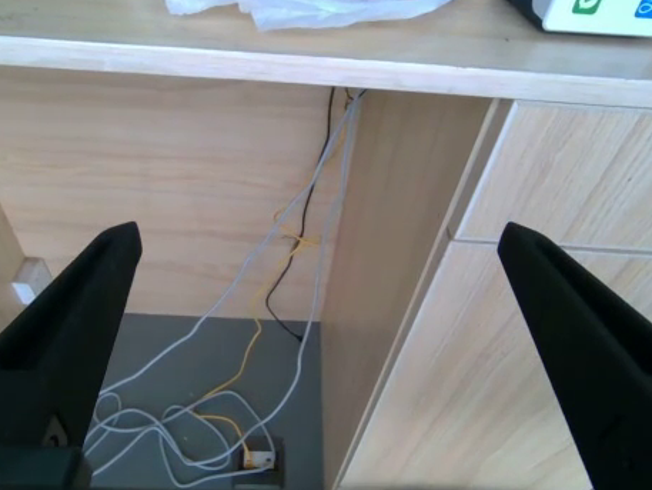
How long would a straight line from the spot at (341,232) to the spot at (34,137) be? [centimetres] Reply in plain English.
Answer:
The distance of the spot at (341,232) from the spot at (34,137) is about 61.0 cm.
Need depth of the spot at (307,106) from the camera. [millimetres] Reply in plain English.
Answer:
From the viewpoint of this photo, the spot at (307,106) is 836 mm away.
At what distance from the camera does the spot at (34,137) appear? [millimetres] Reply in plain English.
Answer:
The depth of the spot at (34,137) is 863 mm.
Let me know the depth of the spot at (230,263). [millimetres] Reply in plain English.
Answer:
The spot at (230,263) appears at a camera distance of 1100 mm.
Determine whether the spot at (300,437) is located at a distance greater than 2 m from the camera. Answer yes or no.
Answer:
No.
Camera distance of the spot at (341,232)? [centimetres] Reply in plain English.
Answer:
Along the camera's viewing axis, the spot at (341,232) is 94.9 cm out.
